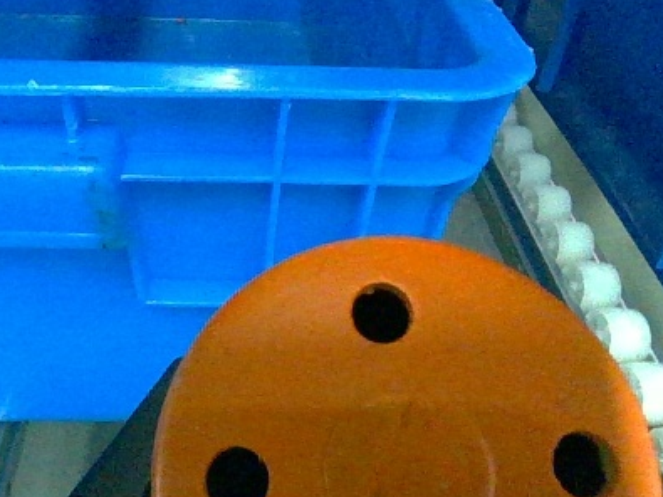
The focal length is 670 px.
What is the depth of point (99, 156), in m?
0.152
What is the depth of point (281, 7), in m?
0.551
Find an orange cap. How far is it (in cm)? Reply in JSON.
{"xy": [407, 425], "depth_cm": 6.3}
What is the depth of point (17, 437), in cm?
28.5
